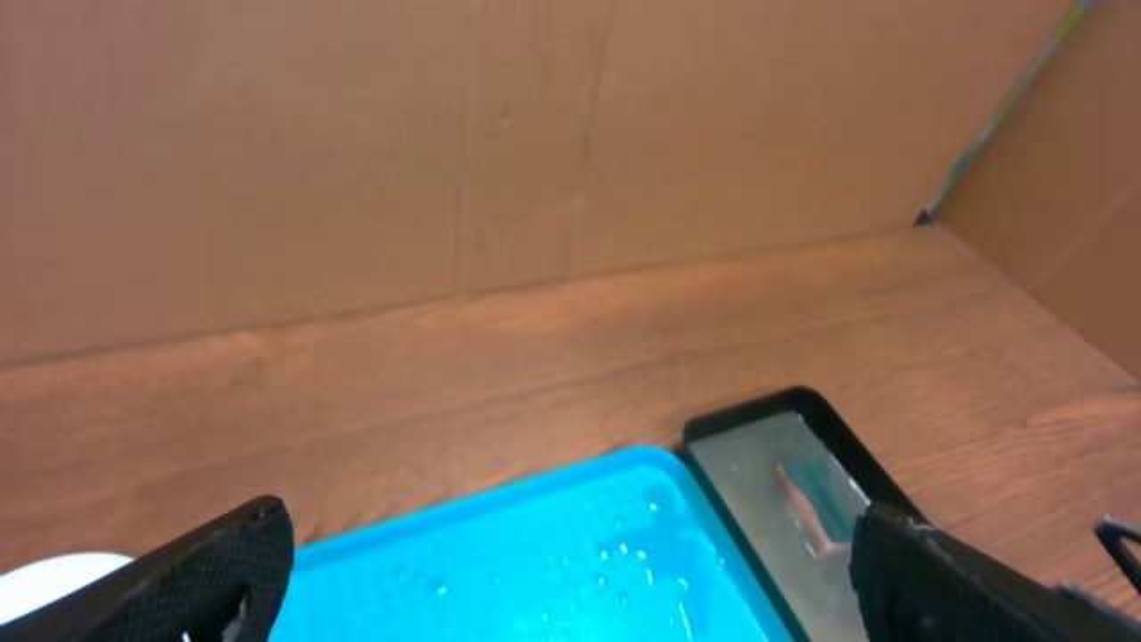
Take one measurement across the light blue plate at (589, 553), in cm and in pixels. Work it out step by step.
Physical size ≈ 36.8 cm
Opposite edges: (312, 544), (733, 544)
Size in the image = 733 − 312 = 421 px
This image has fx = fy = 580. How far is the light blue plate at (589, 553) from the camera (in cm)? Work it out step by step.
Distance = focal length × physical size / size in the image = 580 × 36.8 / 421 = 50.7 cm
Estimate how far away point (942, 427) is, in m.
0.695
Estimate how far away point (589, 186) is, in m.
0.685
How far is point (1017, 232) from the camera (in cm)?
95.8
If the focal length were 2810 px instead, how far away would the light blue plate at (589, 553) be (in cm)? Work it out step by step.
Distance = focal length × physical size / size in the image = 2810 × 36.8 / 421 = 245.6 cm
